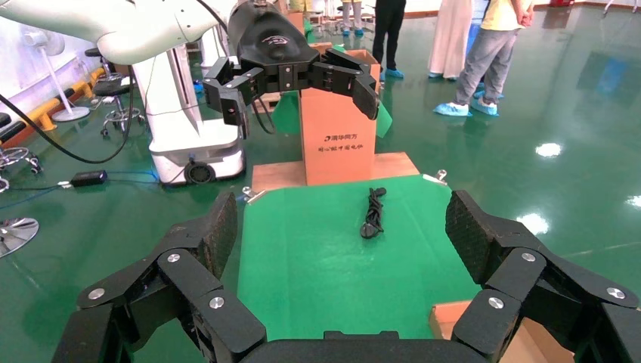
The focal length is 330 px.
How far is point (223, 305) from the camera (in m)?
0.081
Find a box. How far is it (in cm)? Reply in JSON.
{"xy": [337, 128], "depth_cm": 138.7}
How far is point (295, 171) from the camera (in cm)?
186.3
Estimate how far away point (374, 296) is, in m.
0.689
